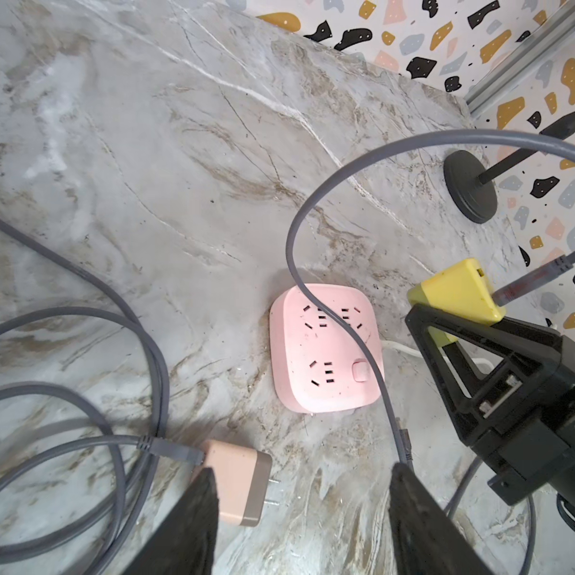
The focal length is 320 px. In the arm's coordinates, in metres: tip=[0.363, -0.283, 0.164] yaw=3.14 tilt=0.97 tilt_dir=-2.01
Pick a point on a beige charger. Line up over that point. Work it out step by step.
Beige charger: at (236, 480)
Where the gripper would land: (192, 457)
Gap right in the picture: about 0.027 m
Gap up in the picture: about -0.013 m
Picture right, in the arm's axes = (cos(yaw), sin(yaw)) = (cos(3.14), sin(3.14)) = (-1.000, 0.002)
Picture up, in the arm's axes = (-sin(yaw), cos(yaw)) = (-0.002, -1.000)
Move = gap right * picture right + gap up * picture up = 0.027 * (-1.000, 0.002) + (-0.013) * (-0.002, -1.000) = (-0.027, 0.013) m
Goal = tip + move = (0.363, -0.283) + (-0.027, 0.013) = (0.336, -0.270) m
Length of the move = sqrt((-0.027)^2 + 0.013^2) = 0.030 m
Already lined up (within 0.02 m)? 0.030 >= 0.02, so no
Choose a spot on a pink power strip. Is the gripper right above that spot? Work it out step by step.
Pink power strip: at (323, 349)
Where the gripper would land: (192, 457)
Gap right in the picture: about 0.091 m
Gap up in the picture: about 0.070 m
Picture right, in the arm's axes = (cos(yaw), sin(yaw)) = (cos(3.14), sin(3.14)) = (-1.000, 0.002)
Picture up, in the arm's axes = (-sin(yaw), cos(yaw)) = (-0.002, -1.000)
Move = gap right * picture right + gap up * picture up = 0.091 * (-1.000, 0.002) + 0.070 * (-0.002, -1.000) = (-0.091, -0.070) m
Goal = tip + move = (0.363, -0.283) + (-0.091, -0.070) = (0.272, -0.353) m
Length of the move = sqrt((-0.091)^2 + (-0.070)^2) = 0.115 m
Lined up (within 0.02 m)? 0.115 >= 0.02, so no
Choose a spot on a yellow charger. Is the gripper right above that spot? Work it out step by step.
Yellow charger: at (457, 291)
Where the gripper would land: (192, 457)
Gap right in the picture: about 0.125 m
Gap up in the picture: about 0.089 m
Picture right, in the arm's axes = (cos(yaw), sin(yaw)) = (cos(3.14), sin(3.14)) = (-1.000, 0.002)
Picture up, in the arm's axes = (-sin(yaw), cos(yaw)) = (-0.002, -1.000)
Move = gap right * picture right + gap up * picture up = 0.125 * (-1.000, 0.002) + 0.089 * (-0.002, -1.000) = (-0.125, -0.089) m
Goal = tip + move = (0.363, -0.283) + (-0.125, -0.089) = (0.238, -0.372) m
Length of the move = sqrt((-0.125)^2 + (-0.089)^2) = 0.153 m
Lined up (within 0.02 m)? 0.153 >= 0.02, so no
